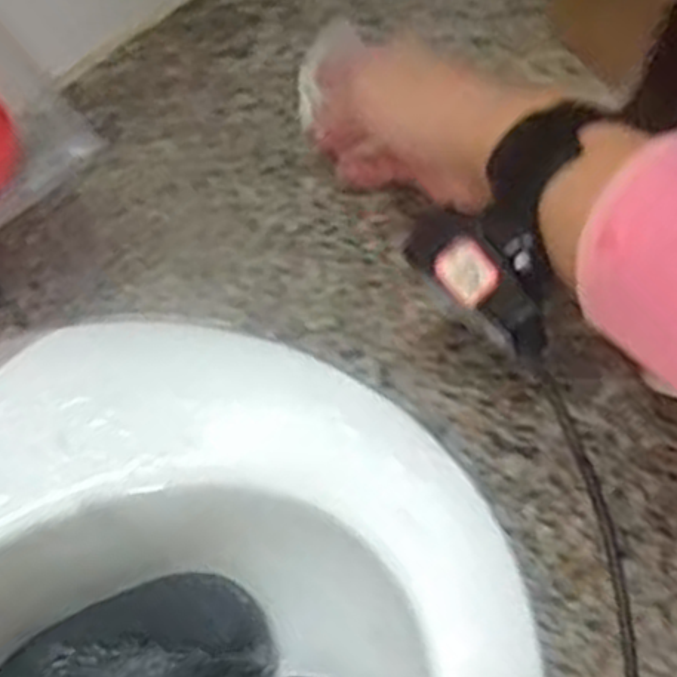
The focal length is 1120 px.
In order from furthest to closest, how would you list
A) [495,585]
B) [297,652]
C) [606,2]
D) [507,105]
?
[606,2] > [297,652] > [495,585] > [507,105]

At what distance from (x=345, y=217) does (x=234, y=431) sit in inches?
5.53

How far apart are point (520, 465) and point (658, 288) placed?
20.4cm

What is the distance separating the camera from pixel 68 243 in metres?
0.612

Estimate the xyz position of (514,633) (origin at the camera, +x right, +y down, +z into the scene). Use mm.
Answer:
(87, 145, 545)

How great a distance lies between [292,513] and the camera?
1.849ft

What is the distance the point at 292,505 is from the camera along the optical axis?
561 mm

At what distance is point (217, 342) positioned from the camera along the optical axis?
0.576 m

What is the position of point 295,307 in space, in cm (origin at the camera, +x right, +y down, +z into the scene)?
(-2.3, -1.6, 60.4)

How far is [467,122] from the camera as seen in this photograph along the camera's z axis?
1.663 ft

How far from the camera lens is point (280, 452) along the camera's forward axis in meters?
0.562

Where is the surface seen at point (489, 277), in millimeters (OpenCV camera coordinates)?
(61, -24, 475)

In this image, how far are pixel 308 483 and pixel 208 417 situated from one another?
61mm

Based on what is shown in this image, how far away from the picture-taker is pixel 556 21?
2.269ft

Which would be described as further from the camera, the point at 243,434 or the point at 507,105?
the point at 243,434

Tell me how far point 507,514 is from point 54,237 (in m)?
0.284

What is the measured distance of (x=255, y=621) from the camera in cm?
59.3

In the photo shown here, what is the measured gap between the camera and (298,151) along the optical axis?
0.638 m

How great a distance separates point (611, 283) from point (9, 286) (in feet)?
1.096

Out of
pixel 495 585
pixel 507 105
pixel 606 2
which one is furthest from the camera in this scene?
pixel 606 2

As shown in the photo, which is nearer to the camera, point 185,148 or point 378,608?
point 378,608

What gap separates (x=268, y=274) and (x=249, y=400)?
78 mm
